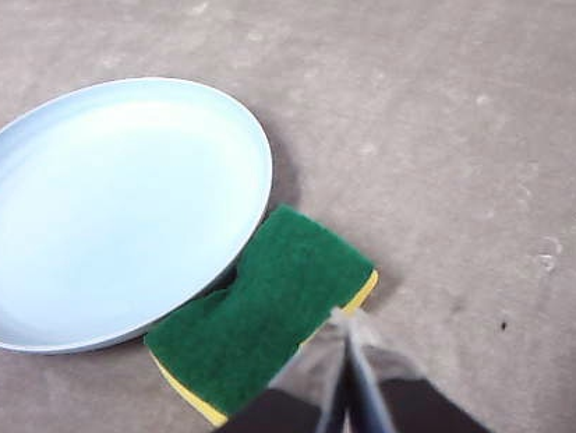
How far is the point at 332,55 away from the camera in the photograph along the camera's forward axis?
1.502 ft

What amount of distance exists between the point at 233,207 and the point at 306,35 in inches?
6.88

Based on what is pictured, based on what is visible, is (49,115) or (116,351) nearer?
(116,351)

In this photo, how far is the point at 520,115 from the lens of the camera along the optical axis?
1.272 feet

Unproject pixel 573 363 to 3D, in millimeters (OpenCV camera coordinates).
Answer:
(133, 69, 284)

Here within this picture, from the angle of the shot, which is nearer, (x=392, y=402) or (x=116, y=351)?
(x=392, y=402)

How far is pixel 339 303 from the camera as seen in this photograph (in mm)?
299

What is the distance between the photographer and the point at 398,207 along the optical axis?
361mm

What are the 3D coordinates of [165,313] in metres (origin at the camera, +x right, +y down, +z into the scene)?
(-0.058, 0.046, 0.308)

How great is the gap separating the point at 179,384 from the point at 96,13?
1.220ft

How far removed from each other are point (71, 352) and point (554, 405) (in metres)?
0.227

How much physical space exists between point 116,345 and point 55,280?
59mm

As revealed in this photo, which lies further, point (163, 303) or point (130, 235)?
point (130, 235)

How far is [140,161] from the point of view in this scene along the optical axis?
1.359ft

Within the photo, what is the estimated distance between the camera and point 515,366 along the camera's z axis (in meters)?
0.289

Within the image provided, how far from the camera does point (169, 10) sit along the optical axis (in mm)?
529

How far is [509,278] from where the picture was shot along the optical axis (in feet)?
1.043
